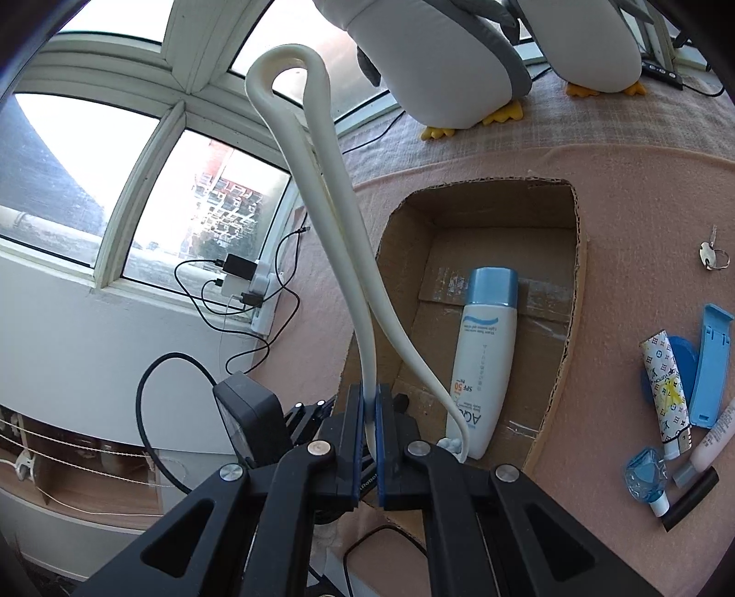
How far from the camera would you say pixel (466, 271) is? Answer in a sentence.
Pixel (466, 271) has a depth from the camera of 24.6 cm.
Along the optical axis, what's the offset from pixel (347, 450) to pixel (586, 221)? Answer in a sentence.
In this image, pixel (586, 221) is behind pixel (347, 450) by roughly 8.9 cm.
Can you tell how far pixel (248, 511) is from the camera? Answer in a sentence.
Looking through the camera, pixel (248, 511) is about 5.9 cm away.
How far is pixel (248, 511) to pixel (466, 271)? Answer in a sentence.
The estimated distance from pixel (466, 271) to pixel (248, 511) is 24.3 cm.
